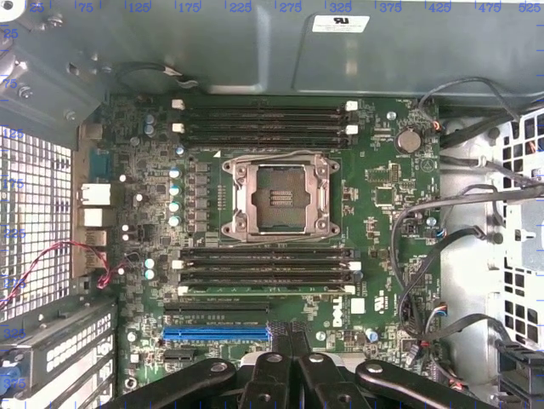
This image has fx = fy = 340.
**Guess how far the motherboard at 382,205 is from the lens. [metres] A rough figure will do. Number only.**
0.30

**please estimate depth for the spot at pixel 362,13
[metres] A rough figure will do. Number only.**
0.18

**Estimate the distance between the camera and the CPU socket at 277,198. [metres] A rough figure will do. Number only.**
0.29

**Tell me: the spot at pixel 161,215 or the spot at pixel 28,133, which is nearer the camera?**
spot at pixel 28,133

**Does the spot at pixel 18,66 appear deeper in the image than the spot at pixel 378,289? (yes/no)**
No

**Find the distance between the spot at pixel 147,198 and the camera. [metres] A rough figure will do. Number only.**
0.29

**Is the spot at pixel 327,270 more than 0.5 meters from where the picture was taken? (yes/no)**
No

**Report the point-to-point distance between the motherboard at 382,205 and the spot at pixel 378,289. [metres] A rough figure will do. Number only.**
0.07

